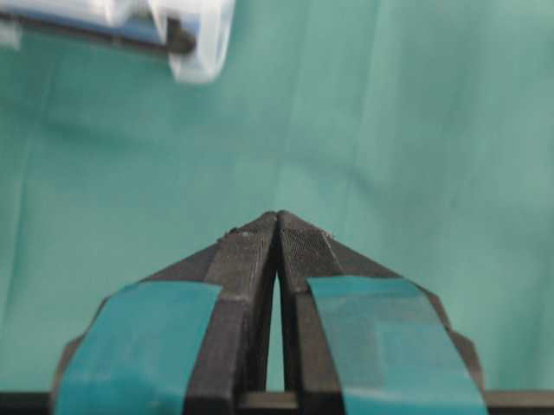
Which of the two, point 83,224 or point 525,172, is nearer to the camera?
point 83,224

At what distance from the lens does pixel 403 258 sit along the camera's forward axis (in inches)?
5.66

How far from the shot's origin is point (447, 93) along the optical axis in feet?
1.515

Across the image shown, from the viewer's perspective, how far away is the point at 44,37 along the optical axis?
0.420 m

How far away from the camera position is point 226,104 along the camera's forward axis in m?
0.437

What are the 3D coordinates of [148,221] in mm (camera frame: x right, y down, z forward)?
(-92, 14, 424)

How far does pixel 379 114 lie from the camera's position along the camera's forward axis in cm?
45.4

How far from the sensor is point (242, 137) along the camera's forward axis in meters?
0.438

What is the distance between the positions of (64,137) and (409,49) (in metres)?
0.287

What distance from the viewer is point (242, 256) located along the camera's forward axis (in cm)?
8.7

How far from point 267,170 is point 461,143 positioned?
0.166 m

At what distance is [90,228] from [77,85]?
0.364 ft

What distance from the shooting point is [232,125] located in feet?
1.434

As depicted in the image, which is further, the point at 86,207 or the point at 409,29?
the point at 409,29

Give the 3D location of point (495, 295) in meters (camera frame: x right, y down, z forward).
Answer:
(0.040, 0.016, 0.096)

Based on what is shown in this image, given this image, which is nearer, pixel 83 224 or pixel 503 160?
pixel 83 224

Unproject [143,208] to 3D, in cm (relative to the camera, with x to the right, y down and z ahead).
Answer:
(-9.6, 0.4, 42.5)

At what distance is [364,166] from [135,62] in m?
0.200

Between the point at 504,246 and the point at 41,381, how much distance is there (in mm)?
438

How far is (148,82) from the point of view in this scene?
16.93 inches

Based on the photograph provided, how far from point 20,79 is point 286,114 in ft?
0.675
